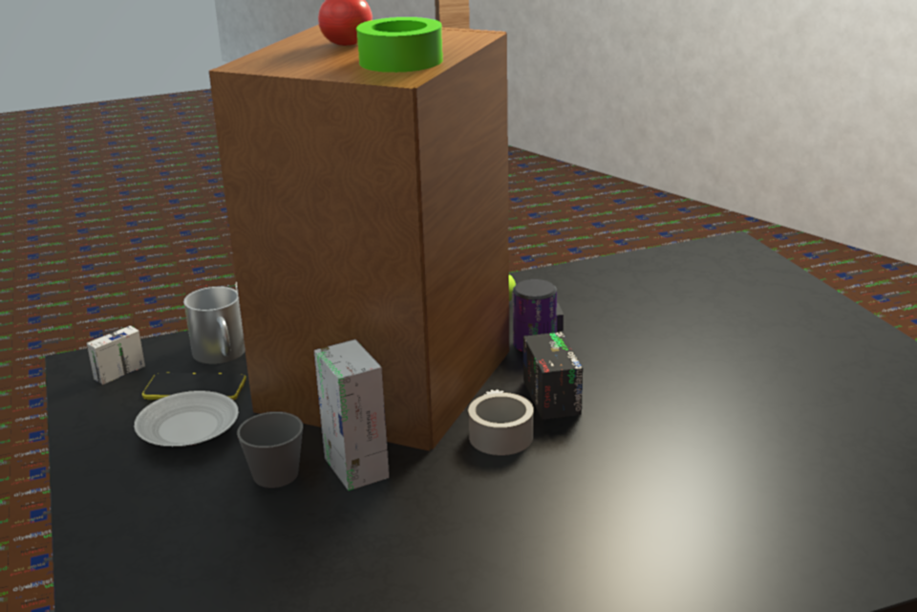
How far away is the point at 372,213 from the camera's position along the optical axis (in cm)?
146.8

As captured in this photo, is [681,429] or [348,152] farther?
[681,429]

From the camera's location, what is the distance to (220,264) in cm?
394.2

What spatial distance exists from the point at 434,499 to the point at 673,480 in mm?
335

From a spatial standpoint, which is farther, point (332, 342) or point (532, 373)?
point (532, 373)

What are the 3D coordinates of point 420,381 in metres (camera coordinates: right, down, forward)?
(-0.054, 0.107, 1.557)

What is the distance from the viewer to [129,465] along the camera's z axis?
1595 millimetres

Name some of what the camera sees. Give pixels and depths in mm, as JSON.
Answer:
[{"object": "phone", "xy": [194, 382], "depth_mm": 1786}, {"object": "plate", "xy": [186, 418], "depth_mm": 1697}]

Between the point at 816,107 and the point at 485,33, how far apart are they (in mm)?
2556

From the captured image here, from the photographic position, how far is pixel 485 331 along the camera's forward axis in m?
1.742

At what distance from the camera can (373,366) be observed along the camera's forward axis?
1.468m

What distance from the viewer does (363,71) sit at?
1.450m

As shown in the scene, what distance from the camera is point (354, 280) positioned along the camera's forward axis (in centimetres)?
152.7

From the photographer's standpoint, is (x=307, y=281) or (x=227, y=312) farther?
(x=227, y=312)

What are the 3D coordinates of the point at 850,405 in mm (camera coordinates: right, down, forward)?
(603, 153, 1683)

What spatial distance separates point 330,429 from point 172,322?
2.144m

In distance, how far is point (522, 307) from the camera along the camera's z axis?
181.9 cm

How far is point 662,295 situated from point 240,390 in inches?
31.49
